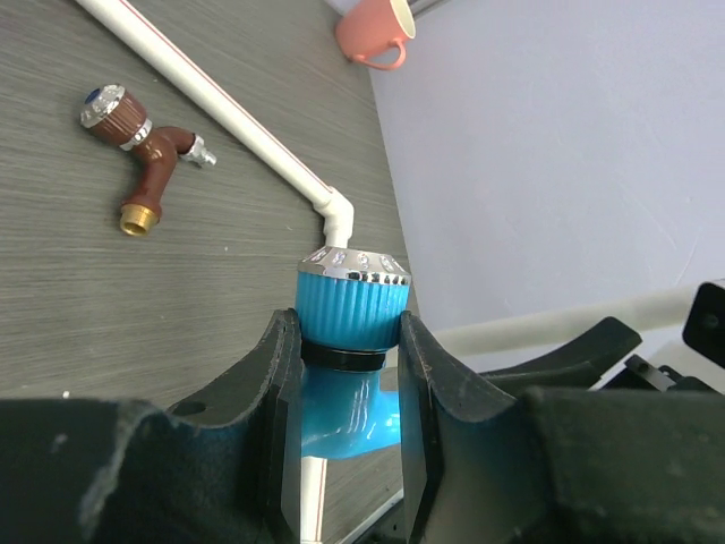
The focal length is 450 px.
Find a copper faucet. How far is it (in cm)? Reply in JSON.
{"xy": [111, 113], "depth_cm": 29.6}
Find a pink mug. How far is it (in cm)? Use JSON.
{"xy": [378, 25], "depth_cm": 64.3}
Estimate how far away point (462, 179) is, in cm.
72.8
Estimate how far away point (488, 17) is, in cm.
70.8
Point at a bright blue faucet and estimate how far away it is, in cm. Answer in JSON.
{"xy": [354, 291], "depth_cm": 13.3}
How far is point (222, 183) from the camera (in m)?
0.412
